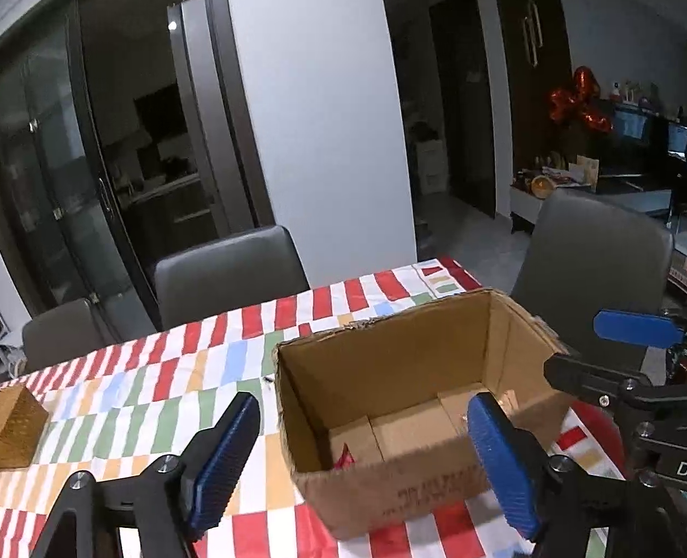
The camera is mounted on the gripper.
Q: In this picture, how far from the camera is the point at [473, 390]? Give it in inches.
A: 15.1 in.
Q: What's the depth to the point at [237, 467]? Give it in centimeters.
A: 9.4 cm.
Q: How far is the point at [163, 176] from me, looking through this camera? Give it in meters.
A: 3.029 m.
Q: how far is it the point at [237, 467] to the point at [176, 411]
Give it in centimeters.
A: 44.6 cm.
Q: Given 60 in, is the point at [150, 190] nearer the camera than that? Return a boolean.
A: False
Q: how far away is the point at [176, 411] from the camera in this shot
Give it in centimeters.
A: 45.1 cm.
